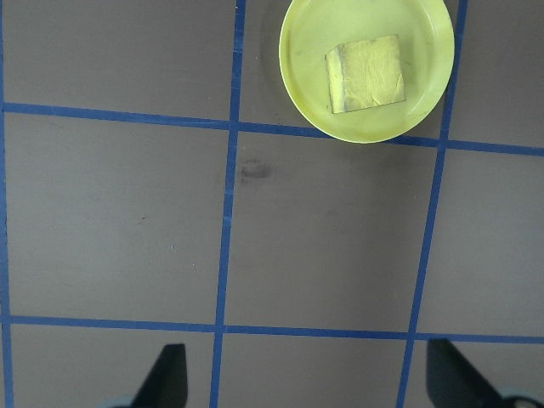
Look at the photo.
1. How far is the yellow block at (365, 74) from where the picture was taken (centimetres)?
36.5
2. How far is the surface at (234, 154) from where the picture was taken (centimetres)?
43.0
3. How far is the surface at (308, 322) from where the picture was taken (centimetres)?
47.5
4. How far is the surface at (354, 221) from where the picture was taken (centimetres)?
45.5
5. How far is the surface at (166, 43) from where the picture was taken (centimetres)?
40.3
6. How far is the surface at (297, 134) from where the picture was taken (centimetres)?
43.1
